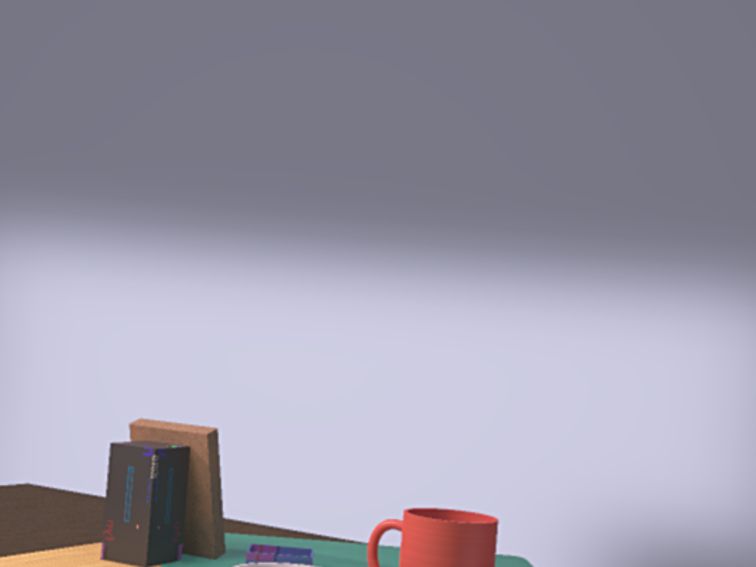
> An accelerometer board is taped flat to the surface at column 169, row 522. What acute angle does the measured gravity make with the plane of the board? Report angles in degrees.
0
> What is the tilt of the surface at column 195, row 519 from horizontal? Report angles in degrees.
75
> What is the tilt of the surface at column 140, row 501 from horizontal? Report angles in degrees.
90
